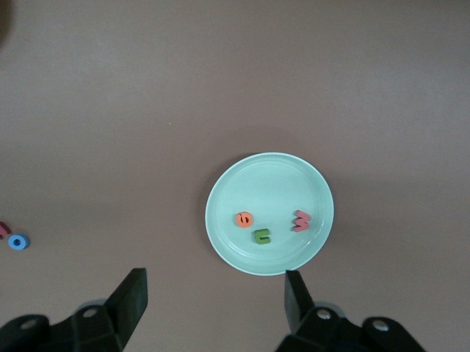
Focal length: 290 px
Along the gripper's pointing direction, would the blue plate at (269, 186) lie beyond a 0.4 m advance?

no

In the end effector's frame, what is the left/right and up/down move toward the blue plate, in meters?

right 0.065 m / up 0.012 m

